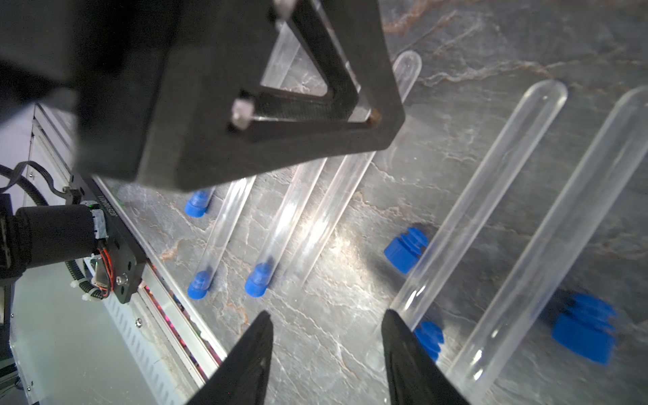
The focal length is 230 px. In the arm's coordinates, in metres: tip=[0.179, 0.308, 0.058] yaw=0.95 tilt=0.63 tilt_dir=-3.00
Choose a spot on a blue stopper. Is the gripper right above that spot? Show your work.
Blue stopper: pixel (428, 336)
Going straight down, the gripper lands at: (362, 284)
Offset right in the picture ≈ 0.037 m
Offset up in the picture ≈ -0.018 m
Picture right, in the arm's axes = (cos(yaw), sin(yaw)) = (cos(0.95), sin(0.95)) = (0.582, 0.813)
Picture up, in the arm's axes = (-sin(yaw), cos(yaw)) = (-0.813, 0.582)
Move = offset right * picture right + offset up * picture up = 0.037 * (0.582, 0.813) + (-0.018) * (-0.813, 0.582) = (0.036, 0.020) m
Goal = tip + move = (0.179, 0.308) + (0.036, 0.020) = (0.215, 0.328) m
Length of the move = sqrt(0.036^2 + 0.020^2) = 0.041 m
Lined up (within 0.02 m)? 0.041 >= 0.02, so no
